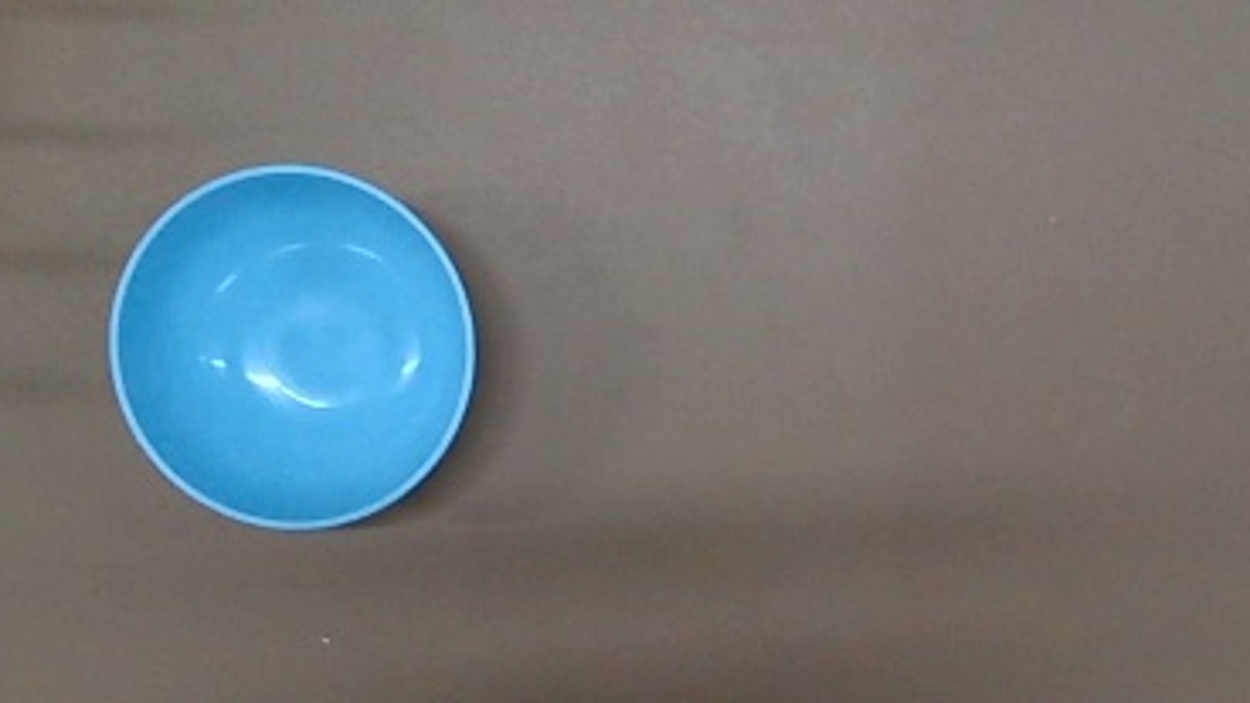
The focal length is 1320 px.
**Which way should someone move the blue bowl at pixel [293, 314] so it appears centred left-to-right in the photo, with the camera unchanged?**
Right.

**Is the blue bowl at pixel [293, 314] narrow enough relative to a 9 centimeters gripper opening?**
No.

